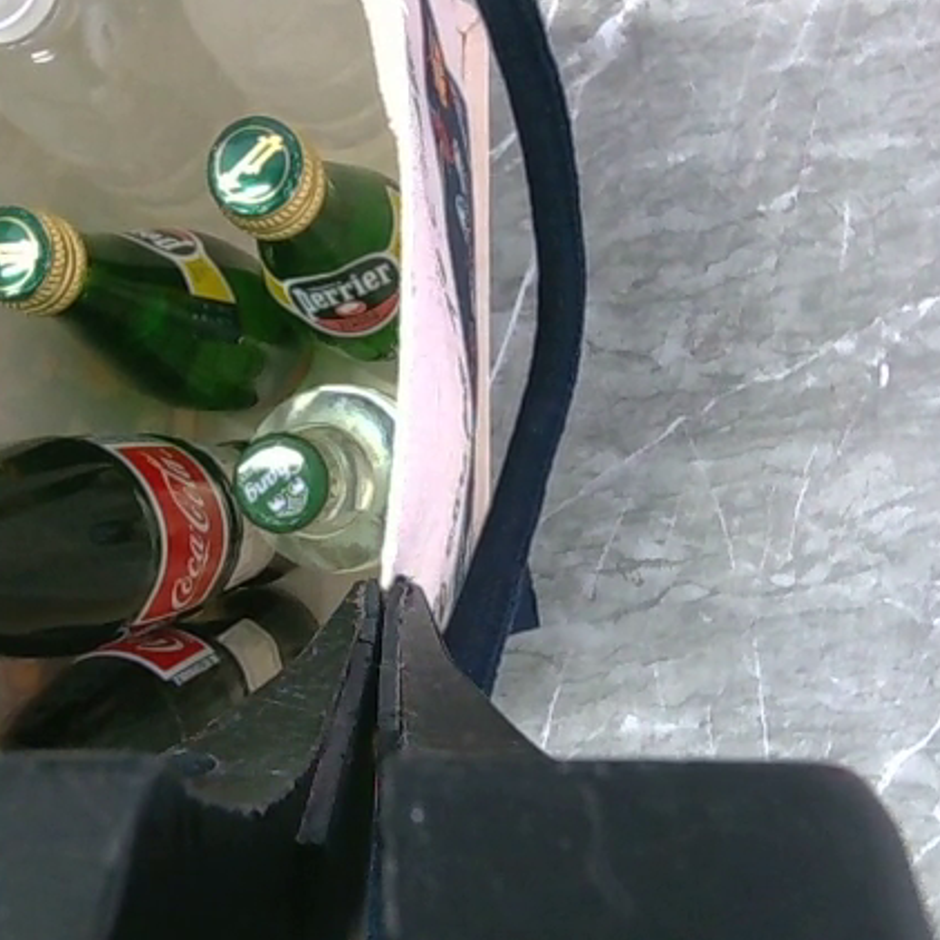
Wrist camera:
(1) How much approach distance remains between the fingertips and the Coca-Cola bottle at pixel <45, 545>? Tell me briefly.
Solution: Approximately 4.4 cm.
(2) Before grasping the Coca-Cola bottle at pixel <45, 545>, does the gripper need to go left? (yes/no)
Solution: yes
